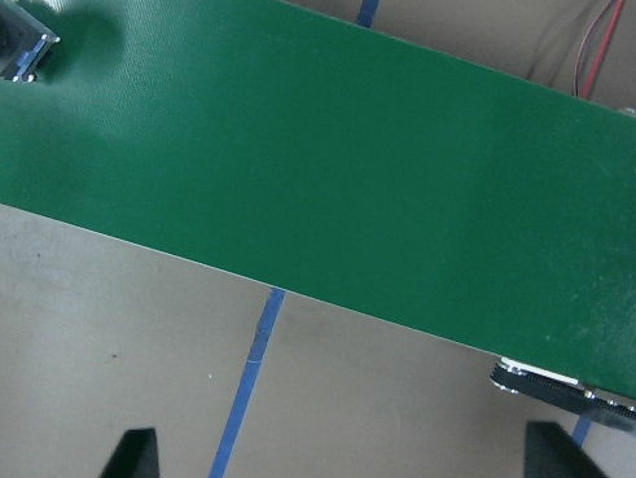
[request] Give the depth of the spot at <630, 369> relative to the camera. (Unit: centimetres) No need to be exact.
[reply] I'd say 36 centimetres.
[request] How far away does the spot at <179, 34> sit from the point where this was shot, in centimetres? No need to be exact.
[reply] I'd say 31 centimetres.
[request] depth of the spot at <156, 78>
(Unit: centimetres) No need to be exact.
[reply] The depth is 31 centimetres.
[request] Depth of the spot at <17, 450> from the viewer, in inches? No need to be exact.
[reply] Around 17 inches.
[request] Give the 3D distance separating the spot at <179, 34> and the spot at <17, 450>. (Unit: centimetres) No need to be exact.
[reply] It's about 32 centimetres.
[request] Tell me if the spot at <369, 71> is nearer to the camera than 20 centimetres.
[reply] no
